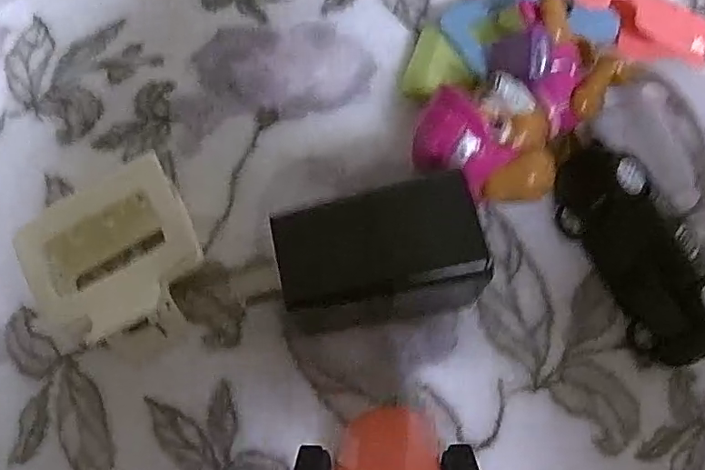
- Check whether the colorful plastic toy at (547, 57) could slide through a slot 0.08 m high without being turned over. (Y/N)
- Y.
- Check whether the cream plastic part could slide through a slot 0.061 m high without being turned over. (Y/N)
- Y.
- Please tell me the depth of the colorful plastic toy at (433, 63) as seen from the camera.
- 0.172 m, roughly.
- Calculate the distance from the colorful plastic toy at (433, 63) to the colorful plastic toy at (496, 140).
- Roughly 0.049 m.
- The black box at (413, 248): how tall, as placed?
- Its top is 0.039 m up.
